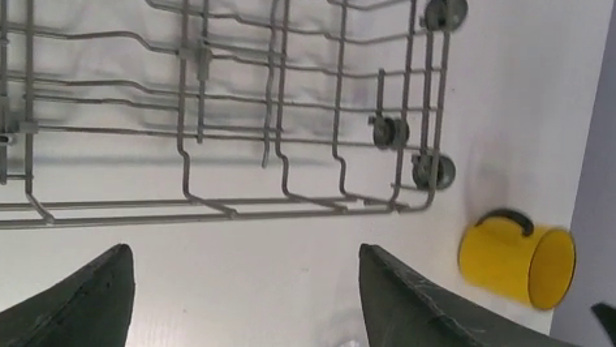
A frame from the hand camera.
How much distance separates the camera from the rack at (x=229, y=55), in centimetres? It's about 38.1 cm away.
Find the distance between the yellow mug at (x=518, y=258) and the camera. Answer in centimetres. 50.0 cm, roughly.
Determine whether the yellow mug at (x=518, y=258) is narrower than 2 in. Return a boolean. False
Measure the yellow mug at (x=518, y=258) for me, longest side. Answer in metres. Roughly 0.116 m.
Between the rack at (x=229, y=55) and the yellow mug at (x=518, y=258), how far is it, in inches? Estimated: 13.7 in.
